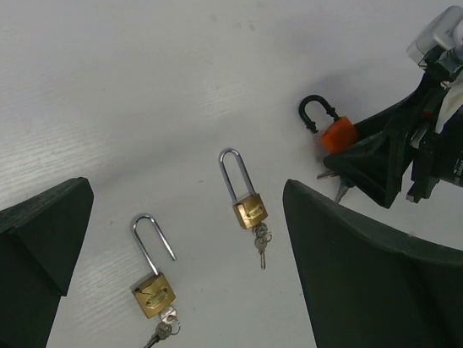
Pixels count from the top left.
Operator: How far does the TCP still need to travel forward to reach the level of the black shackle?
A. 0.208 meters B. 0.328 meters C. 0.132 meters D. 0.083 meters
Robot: A. 0.208 meters
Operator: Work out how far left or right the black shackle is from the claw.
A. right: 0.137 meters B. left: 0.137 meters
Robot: A. right: 0.137 meters
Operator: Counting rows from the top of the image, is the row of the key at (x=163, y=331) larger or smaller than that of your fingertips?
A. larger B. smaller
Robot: A. larger
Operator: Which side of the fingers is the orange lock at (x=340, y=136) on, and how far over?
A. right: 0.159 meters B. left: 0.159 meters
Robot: A. right: 0.159 meters
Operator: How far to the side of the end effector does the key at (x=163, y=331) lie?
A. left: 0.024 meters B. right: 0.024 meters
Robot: A. left: 0.024 meters
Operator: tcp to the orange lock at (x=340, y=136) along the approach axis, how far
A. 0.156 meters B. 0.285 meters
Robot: A. 0.156 meters
